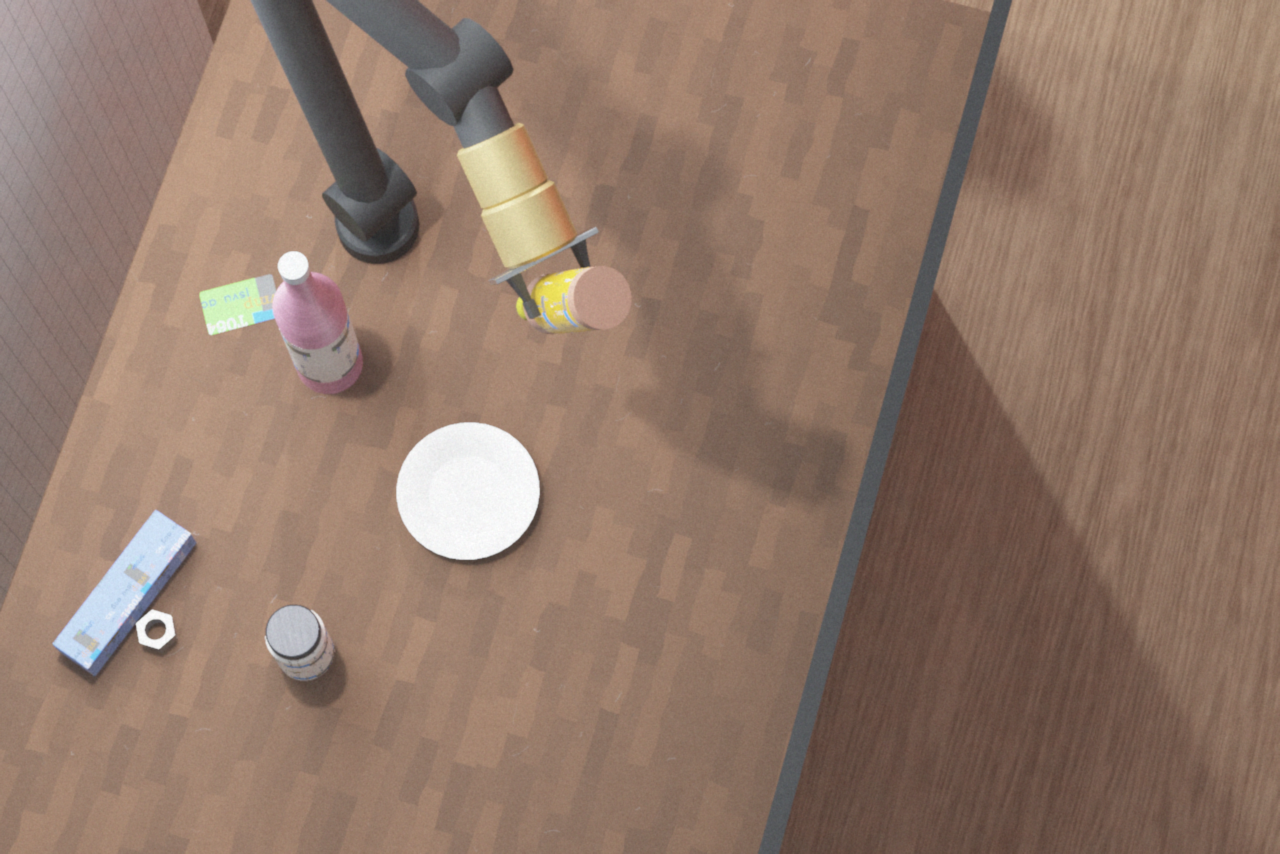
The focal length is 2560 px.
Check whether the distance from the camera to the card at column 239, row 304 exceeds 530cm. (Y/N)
N
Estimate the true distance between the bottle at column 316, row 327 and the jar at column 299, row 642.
34cm
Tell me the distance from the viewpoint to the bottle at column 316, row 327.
273cm
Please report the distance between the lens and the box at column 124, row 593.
280cm
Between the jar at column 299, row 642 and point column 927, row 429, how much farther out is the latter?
115cm
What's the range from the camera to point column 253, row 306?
295cm
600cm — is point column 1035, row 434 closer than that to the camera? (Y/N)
Y
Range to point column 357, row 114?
272cm
